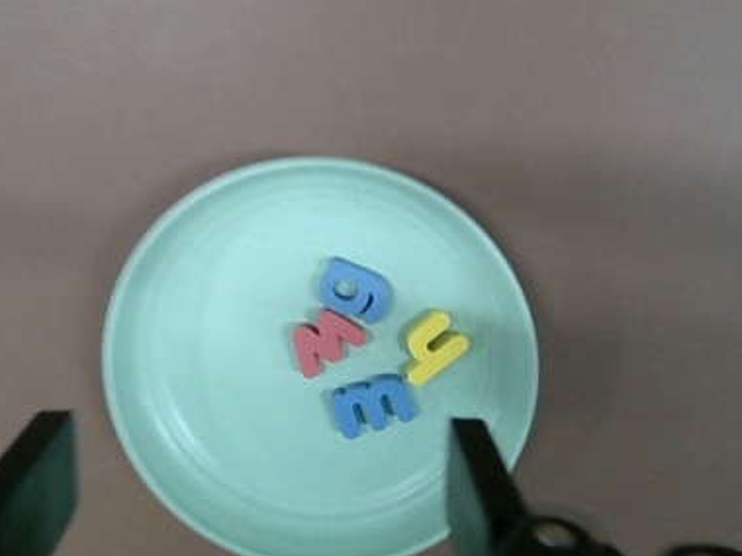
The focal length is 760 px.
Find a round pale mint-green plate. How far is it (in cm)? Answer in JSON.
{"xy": [228, 433], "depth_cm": 38.1}
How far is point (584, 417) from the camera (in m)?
0.37
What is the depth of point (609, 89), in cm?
34.8
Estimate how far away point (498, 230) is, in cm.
36.1
